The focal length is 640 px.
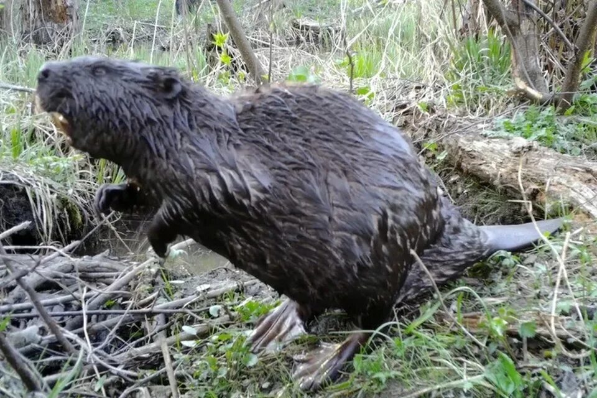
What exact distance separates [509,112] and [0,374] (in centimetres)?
292

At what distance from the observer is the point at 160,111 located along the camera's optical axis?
5.85 ft

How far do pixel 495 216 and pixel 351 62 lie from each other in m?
1.03

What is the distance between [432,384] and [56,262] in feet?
6.00

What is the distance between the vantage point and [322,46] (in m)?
6.53

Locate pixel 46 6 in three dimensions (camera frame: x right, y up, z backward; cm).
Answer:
(-246, 188, -625)

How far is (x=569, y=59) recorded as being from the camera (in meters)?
3.74

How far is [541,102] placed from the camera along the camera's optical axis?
358cm

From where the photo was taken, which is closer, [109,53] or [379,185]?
[379,185]

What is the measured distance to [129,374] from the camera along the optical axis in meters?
2.14

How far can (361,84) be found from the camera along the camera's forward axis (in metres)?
4.49

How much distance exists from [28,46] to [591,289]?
536 centimetres

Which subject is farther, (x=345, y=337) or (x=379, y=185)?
(x=345, y=337)

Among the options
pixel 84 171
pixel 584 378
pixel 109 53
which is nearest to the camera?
pixel 584 378

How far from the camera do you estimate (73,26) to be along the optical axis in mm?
5914

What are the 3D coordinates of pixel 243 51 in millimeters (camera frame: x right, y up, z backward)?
(-301, 805, -3502)

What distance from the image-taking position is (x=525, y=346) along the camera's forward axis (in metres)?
1.86

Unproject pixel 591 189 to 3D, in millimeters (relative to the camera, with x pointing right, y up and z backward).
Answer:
(1206, 37, -2639)

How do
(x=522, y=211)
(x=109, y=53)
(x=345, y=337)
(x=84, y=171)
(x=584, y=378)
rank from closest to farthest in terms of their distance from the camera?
(x=584, y=378), (x=345, y=337), (x=522, y=211), (x=84, y=171), (x=109, y=53)

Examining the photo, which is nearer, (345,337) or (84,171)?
(345,337)

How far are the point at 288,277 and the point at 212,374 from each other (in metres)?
0.50

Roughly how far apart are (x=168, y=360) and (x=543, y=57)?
117 inches

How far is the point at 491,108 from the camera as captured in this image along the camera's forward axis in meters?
3.83
